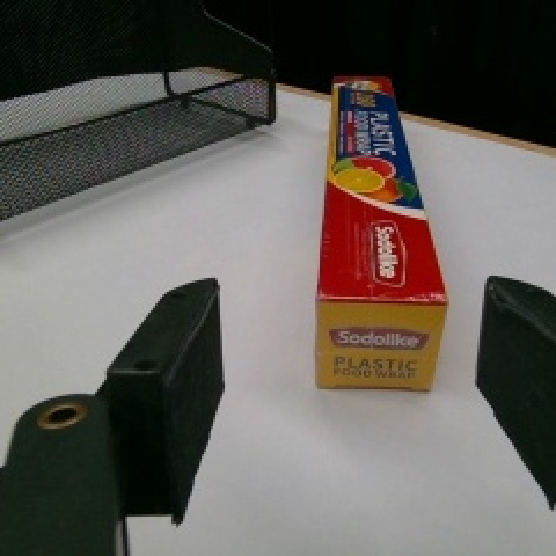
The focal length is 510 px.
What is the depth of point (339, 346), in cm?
21.9
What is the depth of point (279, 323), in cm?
27.7
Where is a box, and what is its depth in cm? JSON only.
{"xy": [381, 279], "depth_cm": 21.3}
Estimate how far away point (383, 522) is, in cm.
18.8
